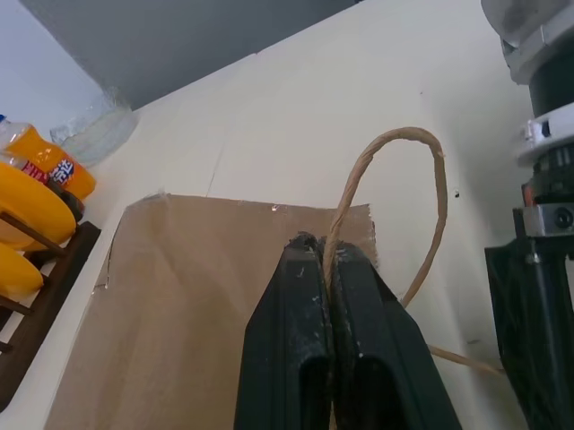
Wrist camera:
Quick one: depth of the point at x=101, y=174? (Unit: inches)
about 22.8 in
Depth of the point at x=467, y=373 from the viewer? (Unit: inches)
about 6.2 in
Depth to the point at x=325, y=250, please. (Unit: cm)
about 8.1 cm
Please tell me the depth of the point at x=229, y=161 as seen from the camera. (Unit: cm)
about 39.5 cm
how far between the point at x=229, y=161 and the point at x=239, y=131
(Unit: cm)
about 5.9 cm
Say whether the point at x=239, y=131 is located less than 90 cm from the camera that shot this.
yes
